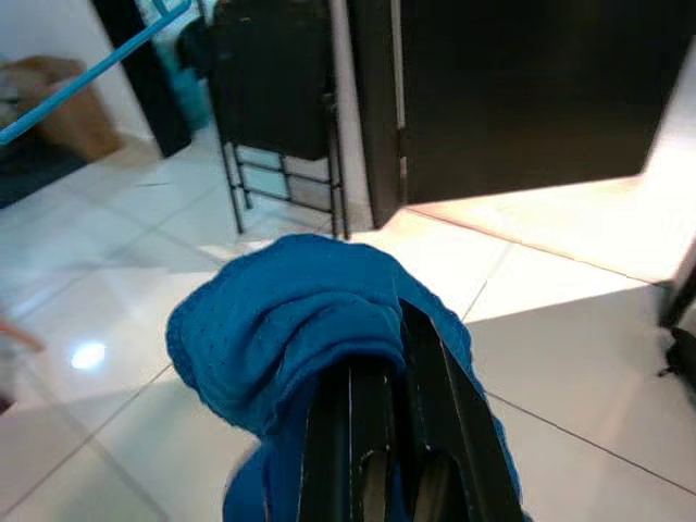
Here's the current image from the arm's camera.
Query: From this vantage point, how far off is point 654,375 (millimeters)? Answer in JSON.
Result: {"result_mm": 876}
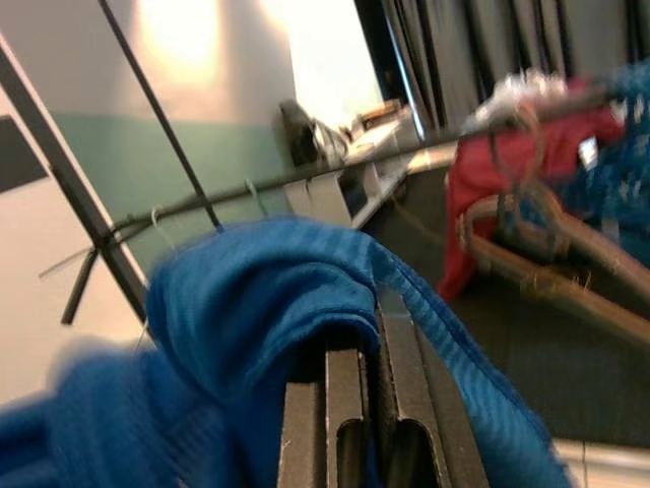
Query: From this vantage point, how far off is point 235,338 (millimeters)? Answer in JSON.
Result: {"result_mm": 86}
